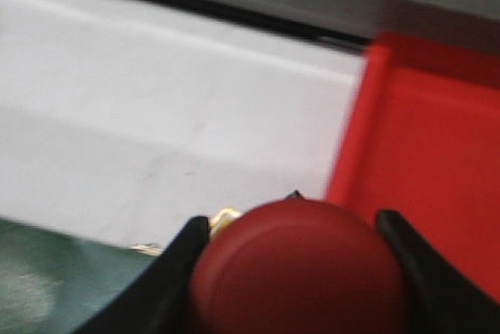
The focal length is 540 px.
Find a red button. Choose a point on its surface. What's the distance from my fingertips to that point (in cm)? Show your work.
Where the fingertips would meet: at (304, 256), depth ≈ 11.7 cm
Red button: at (294, 290), depth ≈ 8.2 cm
Forward = object depth - fingertip depth = 8.2 - 11.7 = -3.5 cm
Right of the fingertips ≈ -0.2 cm
Down from the fingertips ≈ -0.4 cm
Straight-line distance = √(forward² + right² + down²) = √((-3.5)² + (-0.2)² + (-0.4)²) = 3.5 cm
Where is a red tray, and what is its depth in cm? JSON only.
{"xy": [490, 188], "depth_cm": 36.2}
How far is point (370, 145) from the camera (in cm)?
36.9
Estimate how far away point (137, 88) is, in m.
0.387
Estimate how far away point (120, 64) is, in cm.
39.4
